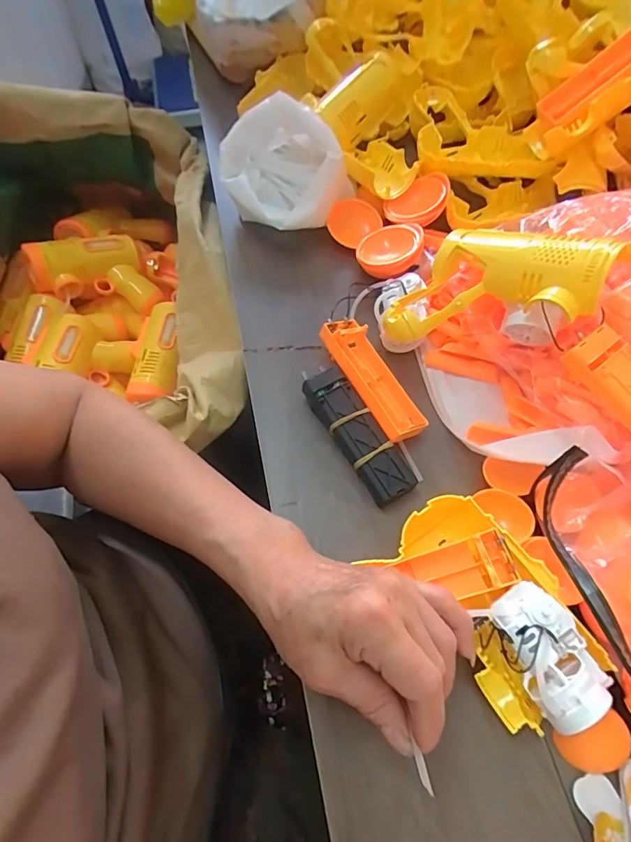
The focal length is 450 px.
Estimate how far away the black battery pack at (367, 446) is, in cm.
33.7
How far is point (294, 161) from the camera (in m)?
0.403
